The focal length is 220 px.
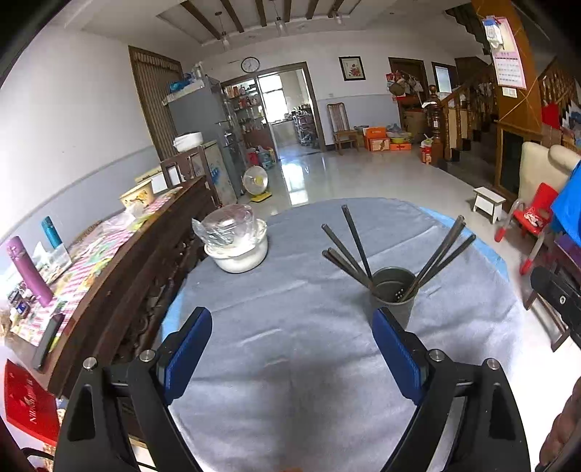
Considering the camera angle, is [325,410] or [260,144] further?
[260,144]

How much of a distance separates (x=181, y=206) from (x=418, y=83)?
18.127 feet

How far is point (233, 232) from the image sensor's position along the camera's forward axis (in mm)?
530

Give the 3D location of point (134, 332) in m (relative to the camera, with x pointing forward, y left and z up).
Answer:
(0.407, 0.368, -0.195)

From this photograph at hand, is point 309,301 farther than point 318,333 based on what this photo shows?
Yes

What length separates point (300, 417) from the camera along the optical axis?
26.6 centimetres

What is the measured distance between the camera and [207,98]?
2.196 meters

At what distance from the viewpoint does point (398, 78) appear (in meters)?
3.309

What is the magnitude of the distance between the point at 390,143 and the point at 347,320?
423.6 cm

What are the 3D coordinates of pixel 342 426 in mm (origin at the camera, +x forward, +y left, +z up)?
(240, -75, -253)

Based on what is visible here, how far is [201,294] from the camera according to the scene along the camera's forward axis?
1.826 ft

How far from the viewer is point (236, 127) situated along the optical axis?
3.494 metres

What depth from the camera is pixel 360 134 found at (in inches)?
153.42

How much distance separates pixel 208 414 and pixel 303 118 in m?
5.090

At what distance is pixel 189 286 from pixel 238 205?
0.894 feet

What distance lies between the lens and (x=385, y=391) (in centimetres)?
26.8

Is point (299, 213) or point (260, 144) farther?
point (260, 144)

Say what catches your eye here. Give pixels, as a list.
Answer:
- bench (489,198)
